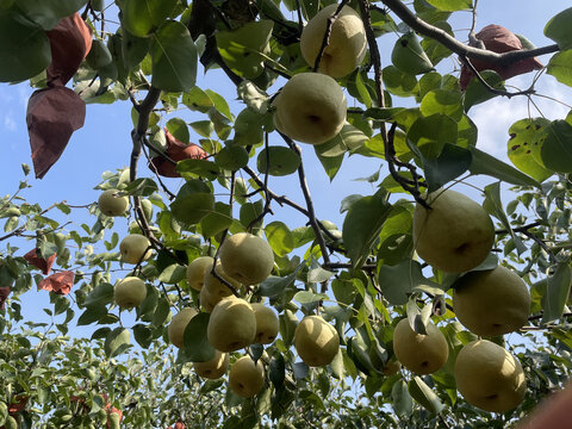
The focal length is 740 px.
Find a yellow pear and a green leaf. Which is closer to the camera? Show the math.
Yellow pear: at (452, 231), depth ≈ 75.8 cm
Green leaf: at (364, 227), depth ≈ 83.4 cm
Depths: 75.8 < 83.4
Answer: yellow pear
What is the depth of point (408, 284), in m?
0.819
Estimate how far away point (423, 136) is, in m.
0.799
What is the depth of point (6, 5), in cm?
72.8
